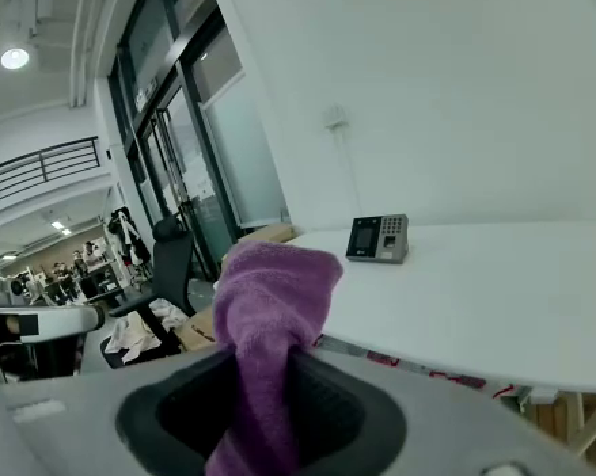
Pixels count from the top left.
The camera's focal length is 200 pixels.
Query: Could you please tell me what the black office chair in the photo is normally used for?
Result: It is normally used for sitting on, usually while working at a desk.
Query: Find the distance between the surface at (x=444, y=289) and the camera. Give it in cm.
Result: 36.1 centimetres
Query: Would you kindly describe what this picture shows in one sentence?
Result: A gripper holds a purple cloth in front of a white table with a small keypad device on it, in a tall indoor workspace with glass doors, an office chair and a railed upper level.
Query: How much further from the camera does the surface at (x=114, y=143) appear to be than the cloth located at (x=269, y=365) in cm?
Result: 263.9 centimetres
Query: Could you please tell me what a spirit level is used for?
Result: A spirit level is used to check whether a surface is perfectly horizontal or vertical.
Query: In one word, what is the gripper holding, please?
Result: Cloth
